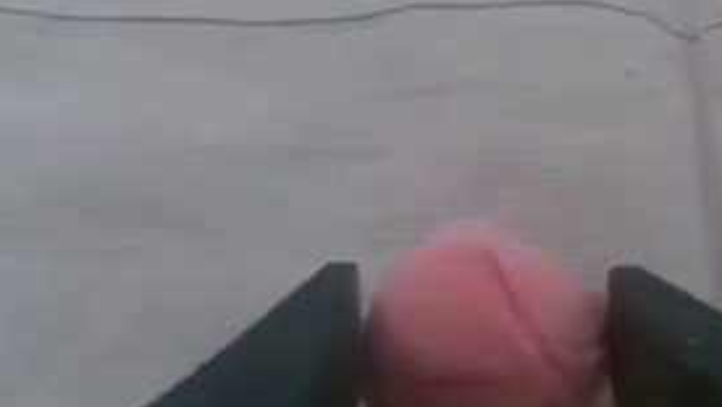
1. Estimate the distance between the camera and the spot at (271,93).
15.3 centimetres
2. Length of the straight line joining the spot at (22,164) and the spot at (271,93)?
4.5 centimetres
3. depth of the spot at (127,14)
16.6 centimetres
4. What is the distance between the camera and the spot at (547,14)?
15.5 centimetres
5. The spot at (345,235) is how far from the camera?
13.8 centimetres
6. Work out how far the spot at (287,77) is from the camera's viewpoint.
15.4 centimetres
7. Estimate how far from the lens the spot at (22,164) is.
15.3 centimetres
